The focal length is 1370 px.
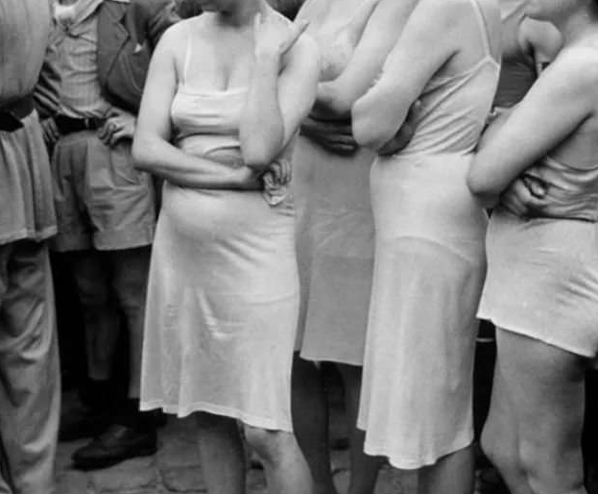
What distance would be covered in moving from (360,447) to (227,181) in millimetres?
1153

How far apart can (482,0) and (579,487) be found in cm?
133

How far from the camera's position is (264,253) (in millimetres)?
3846

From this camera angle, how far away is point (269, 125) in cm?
370

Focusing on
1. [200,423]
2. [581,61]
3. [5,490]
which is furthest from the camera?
[5,490]

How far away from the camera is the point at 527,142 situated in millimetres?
3339

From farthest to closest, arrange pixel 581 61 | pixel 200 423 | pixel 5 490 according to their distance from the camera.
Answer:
pixel 5 490, pixel 200 423, pixel 581 61

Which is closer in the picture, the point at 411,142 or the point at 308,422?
the point at 411,142

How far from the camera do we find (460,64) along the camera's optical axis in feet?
12.3

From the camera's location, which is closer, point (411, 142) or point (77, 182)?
point (411, 142)

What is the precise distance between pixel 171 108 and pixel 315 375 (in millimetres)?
1214

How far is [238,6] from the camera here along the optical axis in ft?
12.7

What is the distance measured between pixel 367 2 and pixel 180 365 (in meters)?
1.29

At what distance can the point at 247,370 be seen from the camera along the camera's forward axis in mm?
3827

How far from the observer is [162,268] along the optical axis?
3.94 meters

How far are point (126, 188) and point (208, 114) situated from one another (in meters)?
1.64

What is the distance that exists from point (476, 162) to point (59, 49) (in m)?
2.43

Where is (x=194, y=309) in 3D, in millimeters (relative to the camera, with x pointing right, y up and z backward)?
(-295, -177, -3870)

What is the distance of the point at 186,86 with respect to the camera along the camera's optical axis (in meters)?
3.87

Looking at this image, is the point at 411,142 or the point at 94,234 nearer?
the point at 411,142

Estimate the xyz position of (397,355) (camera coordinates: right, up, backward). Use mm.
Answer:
(276, -301, -3839)

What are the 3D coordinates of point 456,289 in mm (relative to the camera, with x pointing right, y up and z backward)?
(436, -118, -3811)

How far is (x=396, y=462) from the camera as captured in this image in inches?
151
